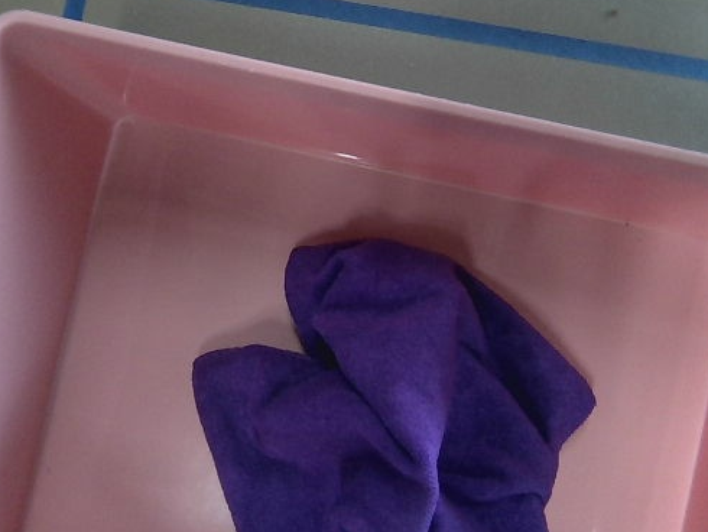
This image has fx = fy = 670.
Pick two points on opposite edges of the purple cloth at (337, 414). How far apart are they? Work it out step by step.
Real size ≈ 17.5 cm
Edge pixels: (198, 414), (588, 414)
Apparent size = 588 − 198 = 390 px
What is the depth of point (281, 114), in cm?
27.4
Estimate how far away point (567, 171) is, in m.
0.266
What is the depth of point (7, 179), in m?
0.253
